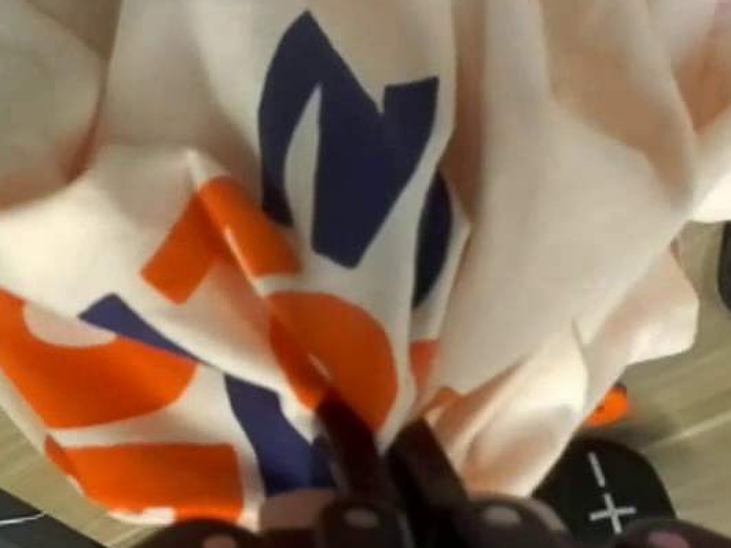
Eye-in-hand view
Q1. farther from camera: the peach cloth near (544, 114) or pixel (612, 463)? Reply in plain English.
A1. It would be pixel (612, 463).

Q2. Using depth, how far is pixel (484, 258) from the peach cloth near (544, 114) in millimeters? No need to be exact. Reply in plain English.
A2. Just about 23 millimetres.

Q3. Camera distance of pixel (484, 258) in millimeters? No need to be exact. Reply in plain English.
A3. It's 159 millimetres away.

Q4. what is distance of pixel (410, 438) to the camera
In millimeters, please. No need to be exact. Reply in plain English.
A4. The camera is 159 millimetres from pixel (410, 438).

Q5. Please tell me whether pixel (448, 265) or pixel (576, 528) is farther from the camera. Reply in plain English.
A5. Pixel (576, 528) is the more distant one.

Q6. the camera and pixel (400, 474) more than 260 millimetres apart? Answer yes or no.
A6. no

